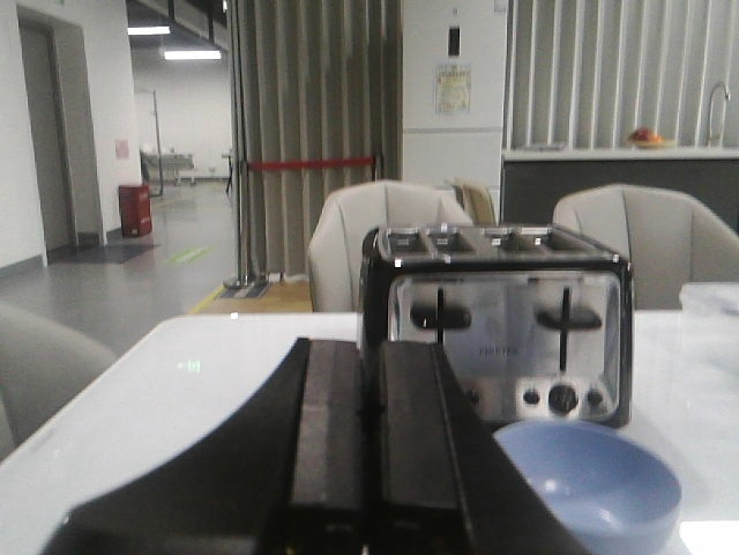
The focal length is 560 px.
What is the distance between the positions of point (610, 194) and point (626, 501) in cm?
115.7

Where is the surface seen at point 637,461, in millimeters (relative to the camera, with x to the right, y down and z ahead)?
(204, 160, 436)

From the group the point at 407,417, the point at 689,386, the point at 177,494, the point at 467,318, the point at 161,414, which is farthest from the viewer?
the point at 689,386

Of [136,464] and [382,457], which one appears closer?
[382,457]

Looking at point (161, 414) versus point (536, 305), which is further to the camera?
point (161, 414)

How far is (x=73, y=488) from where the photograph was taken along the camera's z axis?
486 mm

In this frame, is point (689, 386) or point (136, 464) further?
point (689, 386)

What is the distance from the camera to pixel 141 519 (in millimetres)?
59

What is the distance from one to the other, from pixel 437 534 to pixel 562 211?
1.445 m

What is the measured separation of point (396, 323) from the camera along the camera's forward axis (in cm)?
52.5

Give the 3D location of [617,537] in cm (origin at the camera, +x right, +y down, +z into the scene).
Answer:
(14.9, 17.2, 34.6)

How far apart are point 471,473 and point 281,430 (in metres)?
0.027

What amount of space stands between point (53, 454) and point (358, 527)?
57.6cm

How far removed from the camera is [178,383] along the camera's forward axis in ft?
2.278

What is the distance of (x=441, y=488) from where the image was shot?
7.3 centimetres

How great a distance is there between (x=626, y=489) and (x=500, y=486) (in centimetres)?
43.2

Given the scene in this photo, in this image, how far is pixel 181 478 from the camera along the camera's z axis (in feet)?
0.221

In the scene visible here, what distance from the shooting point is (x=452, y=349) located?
21.06 inches

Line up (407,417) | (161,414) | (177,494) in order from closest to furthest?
(177,494) → (407,417) → (161,414)

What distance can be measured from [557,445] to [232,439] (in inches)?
17.56

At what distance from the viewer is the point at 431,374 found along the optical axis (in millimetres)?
101

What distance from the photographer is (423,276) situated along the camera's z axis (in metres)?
0.521

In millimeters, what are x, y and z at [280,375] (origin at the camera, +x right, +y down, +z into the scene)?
(-16, 22, 99)
